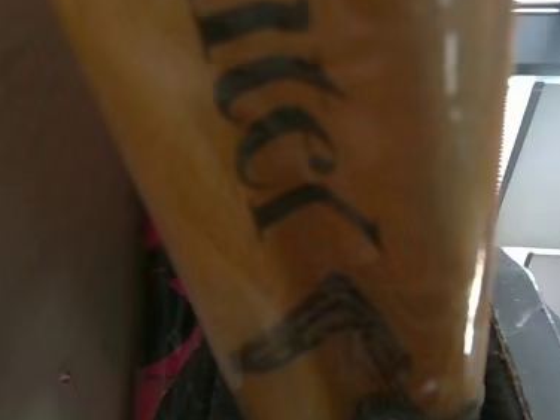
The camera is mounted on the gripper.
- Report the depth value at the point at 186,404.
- 2.7 inches or so.
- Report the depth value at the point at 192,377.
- 2.8 inches or so.
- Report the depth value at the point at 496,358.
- 2.5 inches or so.
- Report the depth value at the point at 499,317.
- 2.7 inches or so.
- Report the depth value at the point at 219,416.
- 2.6 inches or so.
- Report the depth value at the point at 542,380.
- 2.5 inches or so.
